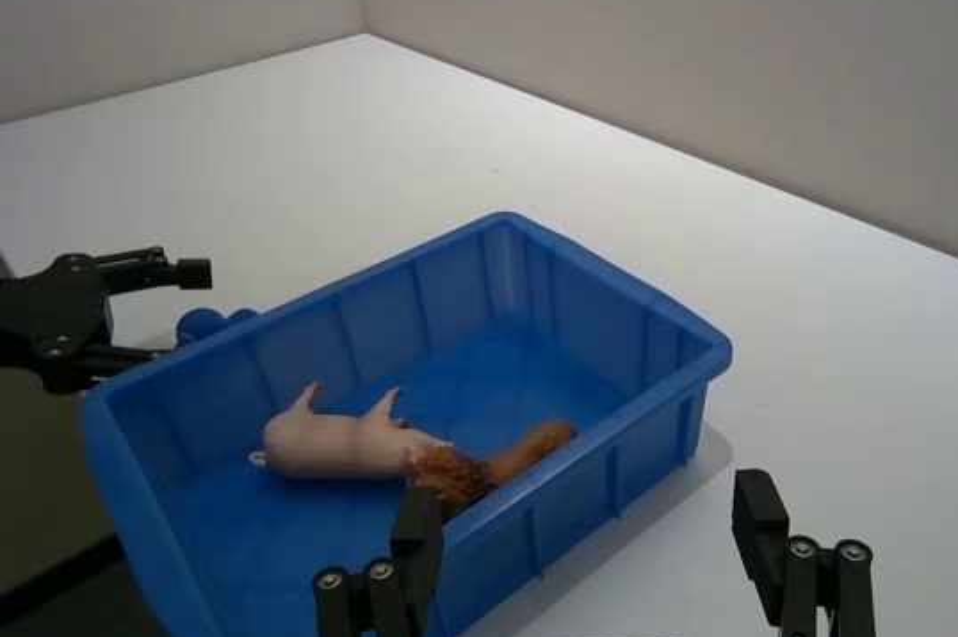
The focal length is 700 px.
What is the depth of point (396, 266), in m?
0.381
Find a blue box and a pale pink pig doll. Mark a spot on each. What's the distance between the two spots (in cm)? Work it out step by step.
Blue box: pixel (504, 328), depth ≈ 44.1 cm
Pale pink pig doll: pixel (310, 443), depth ≈ 34.0 cm
Difference in the image plane ≈ 10.2 cm
Depth difference = 44.1 − 34.0 = 10.1 cm
Distance = √(difference in the image plane² + depth difference²) = √(10.2² + 10.1²) = 14.4 cm
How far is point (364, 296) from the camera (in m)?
0.375
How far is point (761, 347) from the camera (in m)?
0.426
